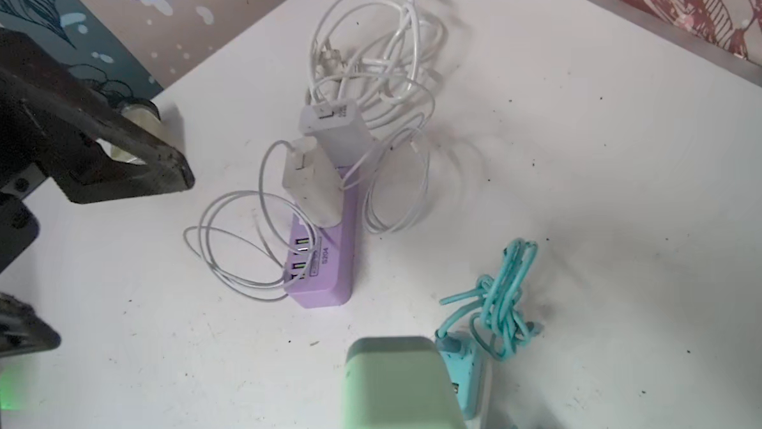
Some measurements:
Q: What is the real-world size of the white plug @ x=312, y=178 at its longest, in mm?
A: ~69 millimeters
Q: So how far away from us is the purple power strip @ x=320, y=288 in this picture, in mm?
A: ~348 millimeters
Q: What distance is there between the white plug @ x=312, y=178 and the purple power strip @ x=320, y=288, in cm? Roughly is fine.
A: ~8 centimeters
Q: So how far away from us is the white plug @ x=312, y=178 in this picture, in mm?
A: ~325 millimeters
